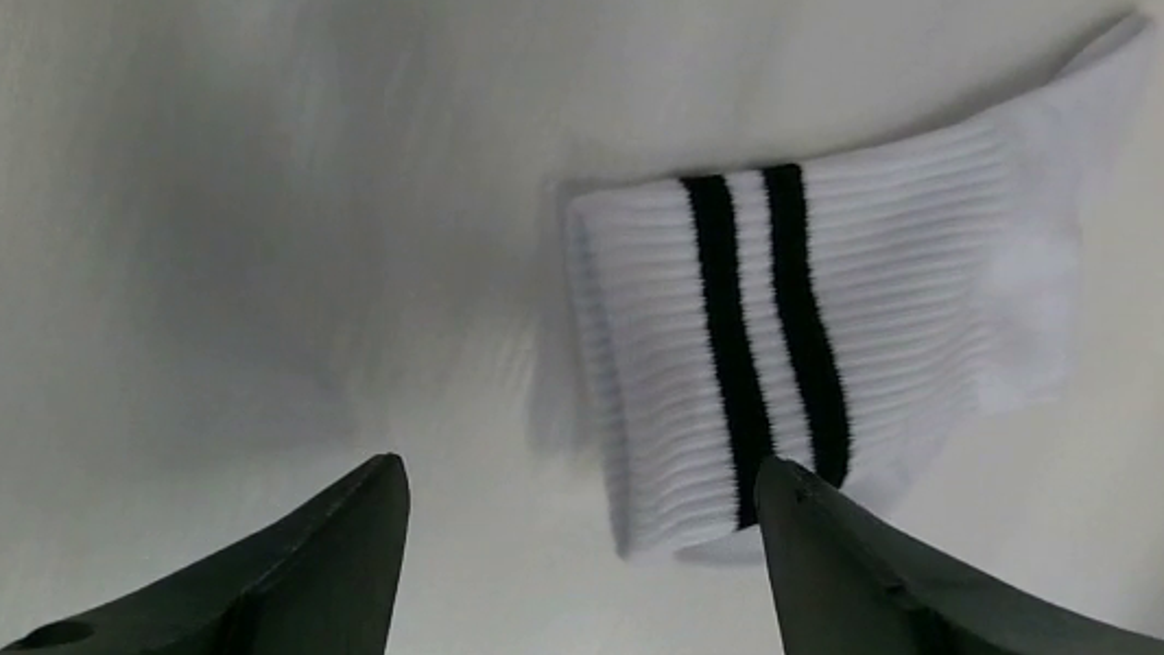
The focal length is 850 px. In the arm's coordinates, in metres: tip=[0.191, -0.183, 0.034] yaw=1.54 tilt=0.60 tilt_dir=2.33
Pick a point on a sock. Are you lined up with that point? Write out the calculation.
Sock: pixel (820, 313)
Spot straight below the gripper: (529, 416)
Offset right in the picture ≈ 0.067 m
Offset up in the picture ≈ 0.013 m
Picture right, in the arm's axes = (cos(yaw), sin(yaw)) = (cos(1.54), sin(1.54)) = (0.031, 1.000)
Picture up, in the arm's axes = (-sin(yaw), cos(yaw)) = (-1.000, 0.031)
Move = offset right * picture right + offset up * picture up = 0.067 * (0.031, 1.000) + 0.013 * (-1.000, 0.031) = (-0.011, 0.067) m
Goal = tip + move = (0.191, -0.183) + (-0.011, 0.067) = (0.180, -0.116) m
Distance to move = sqrt((-0.011)^2 + 0.067^2) = 0.068 m
Lined up (within 0.02 m)? 0.068 >= 0.02, so no
